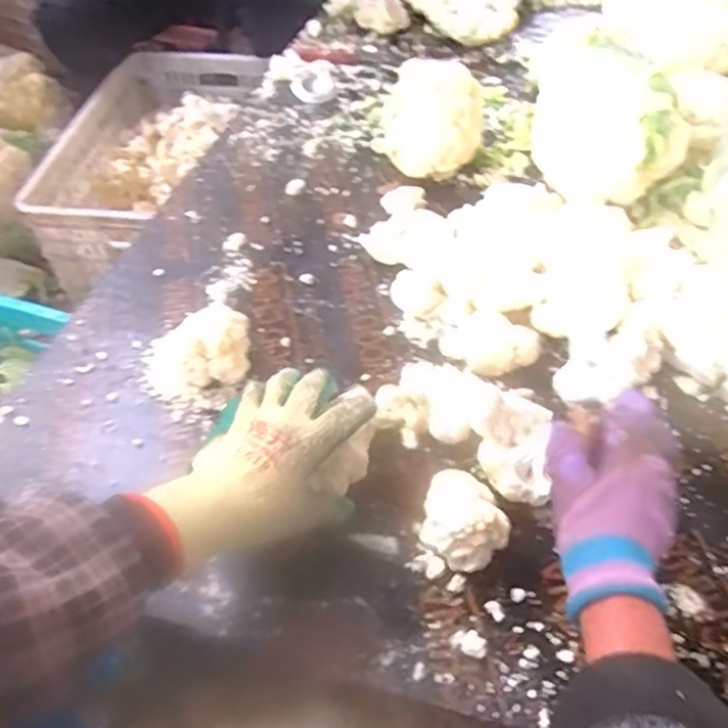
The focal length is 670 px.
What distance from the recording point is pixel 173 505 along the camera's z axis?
17.72 inches

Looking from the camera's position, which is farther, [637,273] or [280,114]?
[280,114]

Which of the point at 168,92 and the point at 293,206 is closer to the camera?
the point at 293,206

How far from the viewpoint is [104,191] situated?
4.178ft

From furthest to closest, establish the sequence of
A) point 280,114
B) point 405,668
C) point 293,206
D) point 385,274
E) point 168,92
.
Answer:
point 168,92 > point 280,114 > point 293,206 > point 385,274 > point 405,668

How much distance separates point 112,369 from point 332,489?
0.290m

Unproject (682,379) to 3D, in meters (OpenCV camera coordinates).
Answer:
(0.311, 0.015, 0.657)

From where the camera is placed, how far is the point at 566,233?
763mm

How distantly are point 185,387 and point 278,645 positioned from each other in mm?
257

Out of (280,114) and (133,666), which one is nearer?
(133,666)

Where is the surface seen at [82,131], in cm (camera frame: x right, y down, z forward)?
(-50.1, -41.4, 119.7)

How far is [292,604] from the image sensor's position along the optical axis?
517 millimetres

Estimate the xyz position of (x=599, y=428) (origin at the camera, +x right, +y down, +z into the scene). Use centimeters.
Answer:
(16.3, 4.5, 46.5)

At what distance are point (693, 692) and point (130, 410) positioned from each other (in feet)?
1.666

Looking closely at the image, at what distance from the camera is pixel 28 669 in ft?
1.140

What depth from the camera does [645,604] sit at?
0.387m

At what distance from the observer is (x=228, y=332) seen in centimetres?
63.5

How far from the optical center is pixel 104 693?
598 mm

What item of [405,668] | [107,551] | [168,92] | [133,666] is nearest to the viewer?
[107,551]

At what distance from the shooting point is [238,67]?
137.8 cm

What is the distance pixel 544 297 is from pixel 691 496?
0.236 m

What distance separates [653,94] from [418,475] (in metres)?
0.533

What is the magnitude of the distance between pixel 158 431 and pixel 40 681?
11.32 inches
